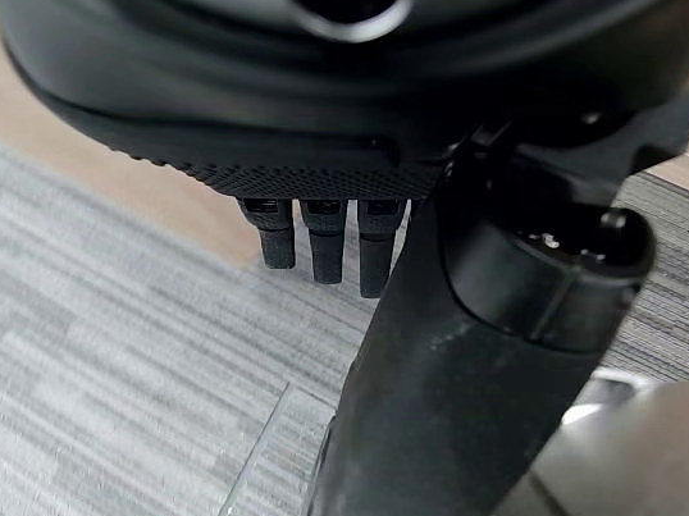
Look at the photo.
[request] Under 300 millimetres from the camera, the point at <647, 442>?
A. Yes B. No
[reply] A
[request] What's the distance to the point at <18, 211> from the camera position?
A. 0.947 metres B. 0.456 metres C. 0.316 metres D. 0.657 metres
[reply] D
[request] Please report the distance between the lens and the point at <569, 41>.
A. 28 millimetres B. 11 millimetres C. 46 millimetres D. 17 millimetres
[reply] C
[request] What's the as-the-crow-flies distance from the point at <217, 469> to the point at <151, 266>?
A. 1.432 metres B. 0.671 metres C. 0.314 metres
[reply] C
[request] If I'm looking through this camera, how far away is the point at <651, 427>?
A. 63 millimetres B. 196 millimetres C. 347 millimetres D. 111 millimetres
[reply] B
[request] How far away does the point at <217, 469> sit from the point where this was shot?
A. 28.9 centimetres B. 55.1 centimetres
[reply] B
